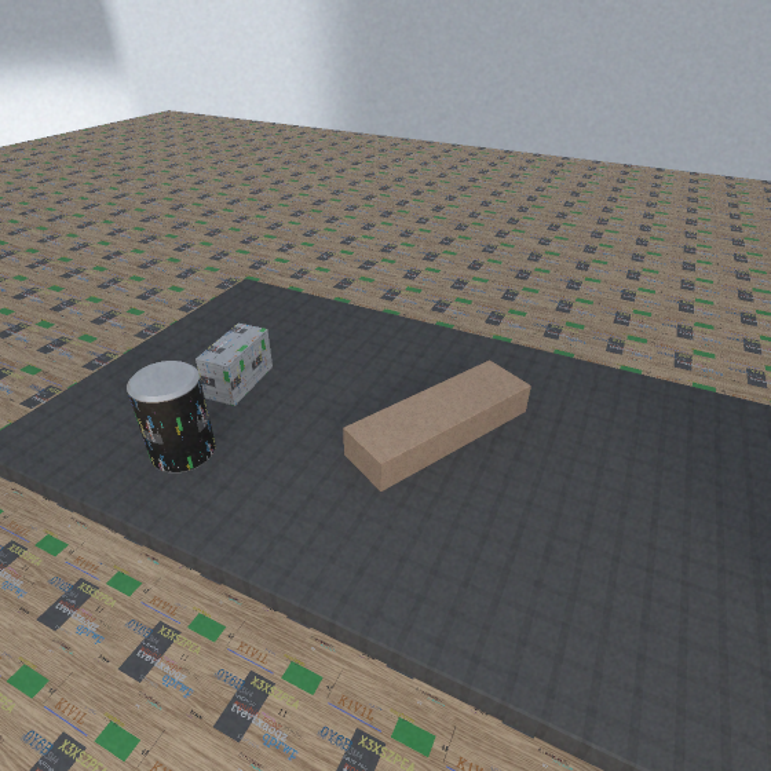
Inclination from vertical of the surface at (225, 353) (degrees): 90
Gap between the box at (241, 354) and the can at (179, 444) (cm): 6.1
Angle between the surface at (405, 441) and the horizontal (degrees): 1
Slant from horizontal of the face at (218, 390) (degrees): 90
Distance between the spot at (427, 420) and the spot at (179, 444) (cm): 27.7
